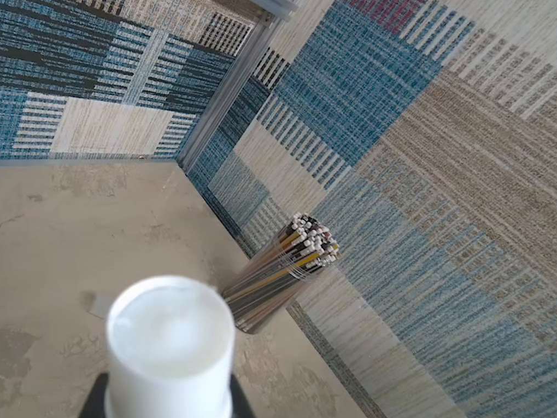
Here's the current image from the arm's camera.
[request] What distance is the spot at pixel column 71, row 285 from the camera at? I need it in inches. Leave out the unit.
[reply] 17.1
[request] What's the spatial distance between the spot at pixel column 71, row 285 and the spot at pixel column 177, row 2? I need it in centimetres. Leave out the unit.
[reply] 45.1
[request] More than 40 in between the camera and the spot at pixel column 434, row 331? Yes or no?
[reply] no
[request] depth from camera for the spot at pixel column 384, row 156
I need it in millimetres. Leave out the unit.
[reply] 687
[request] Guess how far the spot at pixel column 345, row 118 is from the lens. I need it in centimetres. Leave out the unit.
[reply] 71.0
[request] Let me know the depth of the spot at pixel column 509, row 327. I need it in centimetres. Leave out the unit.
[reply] 63.9
